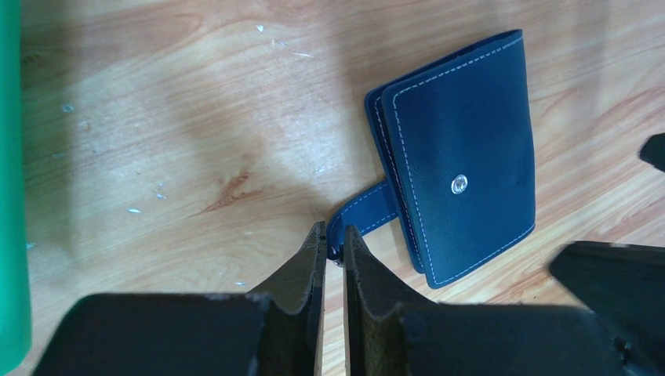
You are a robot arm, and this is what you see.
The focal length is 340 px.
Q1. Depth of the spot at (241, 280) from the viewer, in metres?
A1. In camera coordinates, the spot at (241, 280) has a depth of 0.152 metres.

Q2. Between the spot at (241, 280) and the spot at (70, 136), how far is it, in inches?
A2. A string stretched from the spot at (70, 136) to the spot at (241, 280) would measure 3.3 inches.

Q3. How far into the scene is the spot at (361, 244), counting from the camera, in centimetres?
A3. Along the camera's viewing axis, the spot at (361, 244) is 11.8 centimetres out.

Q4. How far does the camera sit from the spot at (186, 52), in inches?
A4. The depth of the spot at (186, 52) is 4.6 inches.

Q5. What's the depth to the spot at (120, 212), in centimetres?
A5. From where the picture was taken, the spot at (120, 212) is about 12.5 centimetres away.

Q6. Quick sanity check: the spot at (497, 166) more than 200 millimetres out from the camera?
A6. no

